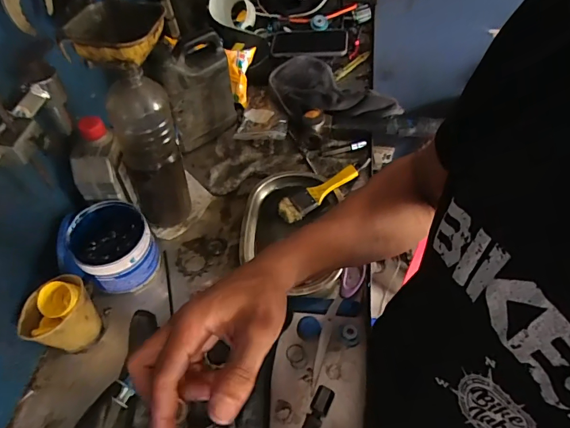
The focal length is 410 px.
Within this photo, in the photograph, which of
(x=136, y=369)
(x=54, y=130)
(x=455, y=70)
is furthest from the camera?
(x=455, y=70)

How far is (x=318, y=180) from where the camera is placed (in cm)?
67.0

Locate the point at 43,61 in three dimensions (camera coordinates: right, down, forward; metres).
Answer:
(-0.272, -0.171, 0.456)

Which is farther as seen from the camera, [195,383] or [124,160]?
[124,160]

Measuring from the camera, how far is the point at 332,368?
514mm

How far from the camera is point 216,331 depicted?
11.73 inches

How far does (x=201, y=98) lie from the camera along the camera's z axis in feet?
2.232

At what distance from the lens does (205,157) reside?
74.8cm

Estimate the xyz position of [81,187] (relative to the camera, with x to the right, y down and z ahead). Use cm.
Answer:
(-27.4, -3.5, 54.6)

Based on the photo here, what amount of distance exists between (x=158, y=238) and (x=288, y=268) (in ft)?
1.143

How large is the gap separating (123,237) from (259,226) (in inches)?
8.12

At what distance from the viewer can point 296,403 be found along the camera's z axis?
49.6 cm

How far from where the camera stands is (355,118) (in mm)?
741

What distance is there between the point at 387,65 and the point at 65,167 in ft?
3.037

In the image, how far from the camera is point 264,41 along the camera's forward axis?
86.4 centimetres

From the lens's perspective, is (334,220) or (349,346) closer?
(334,220)

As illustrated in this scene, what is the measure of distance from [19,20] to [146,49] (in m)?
0.151

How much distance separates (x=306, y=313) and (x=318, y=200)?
0.183m

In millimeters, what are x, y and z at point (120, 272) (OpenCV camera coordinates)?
(-213, 76, 526)

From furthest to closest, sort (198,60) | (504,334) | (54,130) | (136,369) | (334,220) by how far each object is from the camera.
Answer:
(198,60) > (54,130) > (334,220) > (136,369) > (504,334)

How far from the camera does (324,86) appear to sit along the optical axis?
0.787m

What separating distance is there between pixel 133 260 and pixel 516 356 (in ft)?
1.475

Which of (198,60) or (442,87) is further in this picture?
(442,87)
